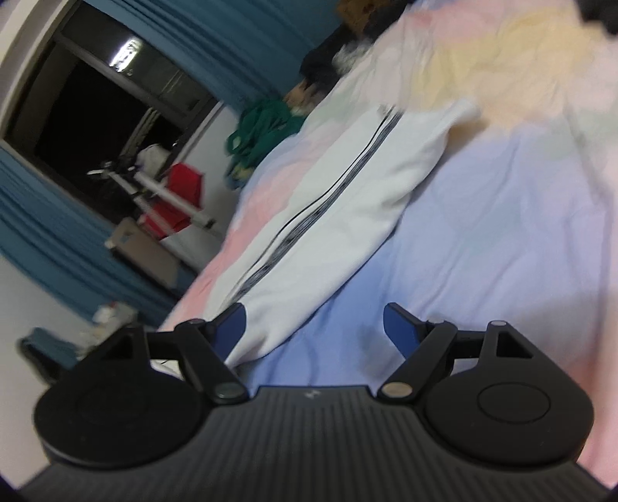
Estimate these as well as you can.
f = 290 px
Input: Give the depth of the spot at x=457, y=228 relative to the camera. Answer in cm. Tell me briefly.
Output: Approximately 22.1 cm.
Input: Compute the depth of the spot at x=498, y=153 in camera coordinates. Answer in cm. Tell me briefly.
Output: Looks like 22.0 cm.
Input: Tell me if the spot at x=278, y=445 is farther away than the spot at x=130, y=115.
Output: no
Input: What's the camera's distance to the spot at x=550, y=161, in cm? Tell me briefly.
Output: 17.2 cm.
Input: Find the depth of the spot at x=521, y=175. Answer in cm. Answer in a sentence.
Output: The depth is 19.1 cm.
